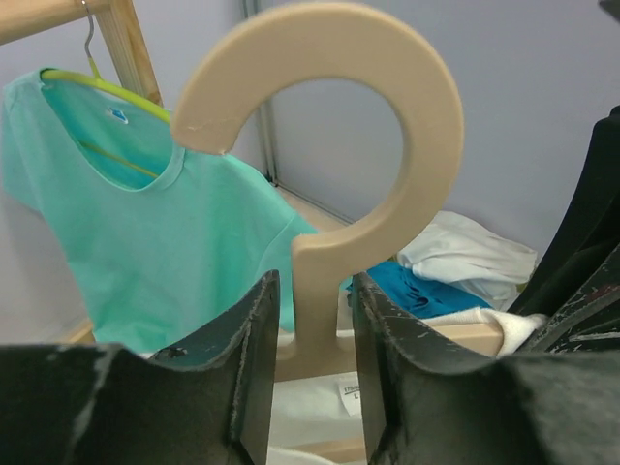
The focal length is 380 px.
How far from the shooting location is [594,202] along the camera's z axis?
158mm

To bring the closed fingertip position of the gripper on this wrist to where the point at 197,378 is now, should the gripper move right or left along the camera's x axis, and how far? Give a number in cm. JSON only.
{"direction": "left", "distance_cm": 1.7}

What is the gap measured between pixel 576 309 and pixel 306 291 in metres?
0.110

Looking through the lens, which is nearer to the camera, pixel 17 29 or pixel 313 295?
pixel 313 295

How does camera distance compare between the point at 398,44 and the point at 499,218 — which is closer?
the point at 398,44

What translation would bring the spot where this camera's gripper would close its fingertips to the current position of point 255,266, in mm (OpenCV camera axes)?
(-67, 18, 272)

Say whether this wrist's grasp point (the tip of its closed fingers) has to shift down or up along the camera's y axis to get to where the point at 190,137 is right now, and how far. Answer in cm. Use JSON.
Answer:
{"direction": "up", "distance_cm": 4.4}

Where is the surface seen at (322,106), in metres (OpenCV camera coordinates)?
(0.015, -0.264, 0.785)

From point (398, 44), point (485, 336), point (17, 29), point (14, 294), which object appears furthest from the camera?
point (14, 294)

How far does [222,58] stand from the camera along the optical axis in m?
0.087

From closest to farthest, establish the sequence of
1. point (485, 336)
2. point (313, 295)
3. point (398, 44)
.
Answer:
point (398, 44), point (313, 295), point (485, 336)

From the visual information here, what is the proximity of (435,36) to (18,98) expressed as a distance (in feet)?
1.849

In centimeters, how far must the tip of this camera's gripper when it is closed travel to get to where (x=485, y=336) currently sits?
7.5

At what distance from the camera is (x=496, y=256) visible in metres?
0.686

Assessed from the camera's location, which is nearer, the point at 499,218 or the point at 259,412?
the point at 259,412

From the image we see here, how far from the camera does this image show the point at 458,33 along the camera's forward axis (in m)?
0.555

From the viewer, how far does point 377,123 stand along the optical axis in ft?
2.400

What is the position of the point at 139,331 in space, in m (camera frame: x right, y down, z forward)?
(-0.321, 0.180, 0.685)

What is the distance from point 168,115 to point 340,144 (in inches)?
20.25

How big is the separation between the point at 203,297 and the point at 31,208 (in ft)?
1.224

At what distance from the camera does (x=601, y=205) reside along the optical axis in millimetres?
154

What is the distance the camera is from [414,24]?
0.585 metres

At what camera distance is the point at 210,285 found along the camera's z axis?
0.466 meters

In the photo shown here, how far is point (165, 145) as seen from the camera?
0.387 meters

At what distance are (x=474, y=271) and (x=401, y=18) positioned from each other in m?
0.437

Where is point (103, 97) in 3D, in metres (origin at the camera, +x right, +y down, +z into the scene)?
(-0.215, -0.137, 0.379)

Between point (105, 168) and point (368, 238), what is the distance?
0.435 metres
